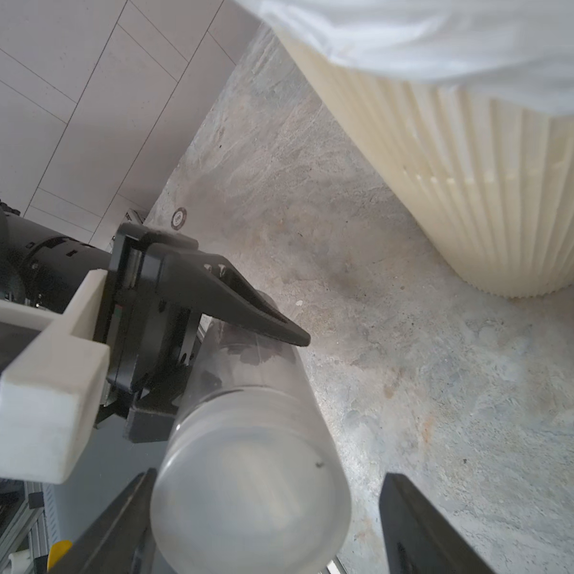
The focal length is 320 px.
Prompt: What is the projected distance from the fingertips to the cream ribbed bin at 539,198 along the approach direction? Answer in centimetres.
Response: 5.8 cm forward.

Prompt: What is the projected distance from the fingertips to the white-lidded jar at 249,395 along the approach direction? Answer in centimetres.
Response: 1.6 cm forward.

Prompt: What's the gripper-frame vertical offset between the gripper's line and the cream ribbed bin at 539,198? Answer in centimetres.
Response: Go 6.8 cm up.

Prompt: Looking down from my wrist, is the cream ribbed bin at 539,198 off to my left? Return a boolean.
Response: false

